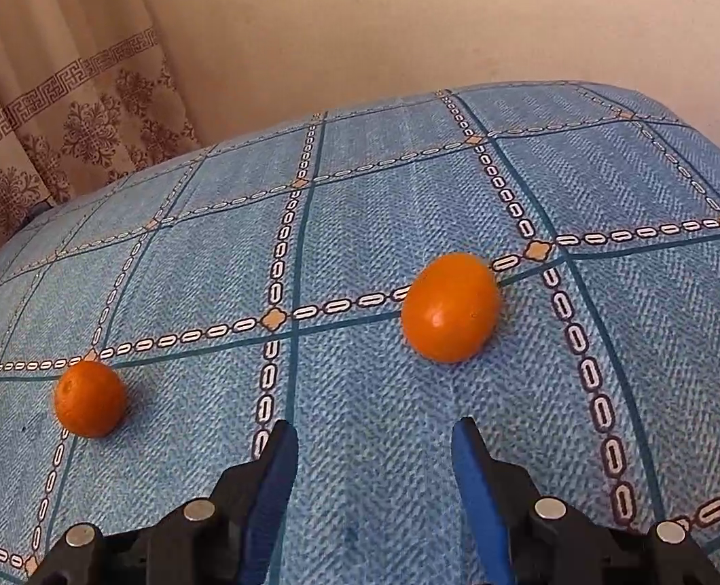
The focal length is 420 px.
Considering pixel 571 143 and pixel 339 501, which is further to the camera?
pixel 571 143

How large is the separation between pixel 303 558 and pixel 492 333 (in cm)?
10.3

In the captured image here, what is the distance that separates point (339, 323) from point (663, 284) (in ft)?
0.49

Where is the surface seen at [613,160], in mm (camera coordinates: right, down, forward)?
(154, -85, 215)

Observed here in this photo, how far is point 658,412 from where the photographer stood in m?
0.11

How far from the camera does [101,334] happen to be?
0.23 meters

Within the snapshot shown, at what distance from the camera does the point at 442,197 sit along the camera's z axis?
23.1cm

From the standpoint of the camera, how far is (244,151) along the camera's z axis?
0.38m

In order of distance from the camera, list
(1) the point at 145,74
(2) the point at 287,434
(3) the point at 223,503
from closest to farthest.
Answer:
1. (3) the point at 223,503
2. (2) the point at 287,434
3. (1) the point at 145,74

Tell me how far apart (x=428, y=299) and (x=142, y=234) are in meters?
0.25

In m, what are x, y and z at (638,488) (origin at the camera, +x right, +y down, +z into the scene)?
(0.087, 0.060, 0.099)

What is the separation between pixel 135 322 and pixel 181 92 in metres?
0.96

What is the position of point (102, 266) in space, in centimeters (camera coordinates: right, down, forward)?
(-20.1, -2.3, 28.3)

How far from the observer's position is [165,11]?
0.78 m

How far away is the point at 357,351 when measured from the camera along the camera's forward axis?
17.4cm

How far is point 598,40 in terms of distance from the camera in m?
0.76

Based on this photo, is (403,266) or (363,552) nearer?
(363,552)

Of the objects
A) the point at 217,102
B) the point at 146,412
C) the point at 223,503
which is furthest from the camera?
the point at 217,102

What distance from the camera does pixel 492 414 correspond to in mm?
137

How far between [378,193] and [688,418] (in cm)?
20.6

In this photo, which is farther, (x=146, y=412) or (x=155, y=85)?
(x=155, y=85)

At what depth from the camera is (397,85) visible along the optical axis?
92.0 centimetres

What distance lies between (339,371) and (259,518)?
0.09 metres
